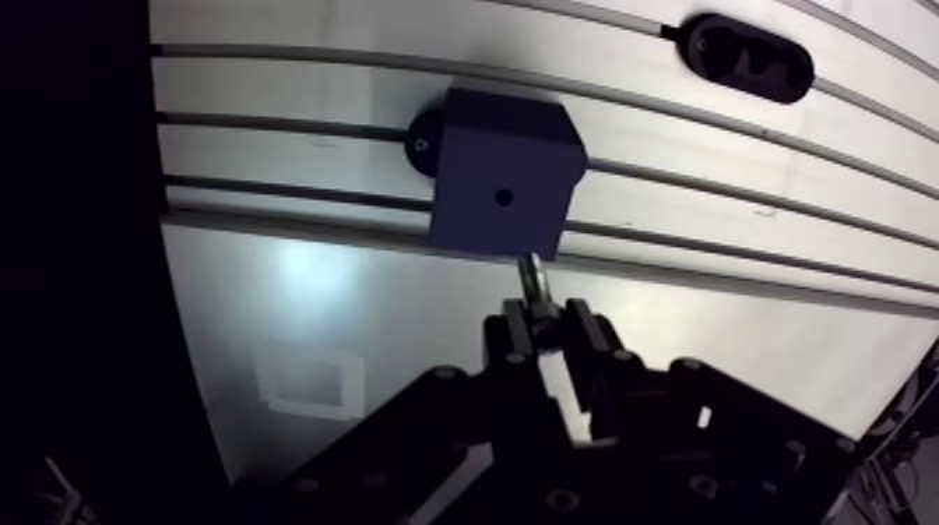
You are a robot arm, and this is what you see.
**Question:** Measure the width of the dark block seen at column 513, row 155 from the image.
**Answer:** 2.9 inches.

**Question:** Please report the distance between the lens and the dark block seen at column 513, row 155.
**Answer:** 10.7 inches.

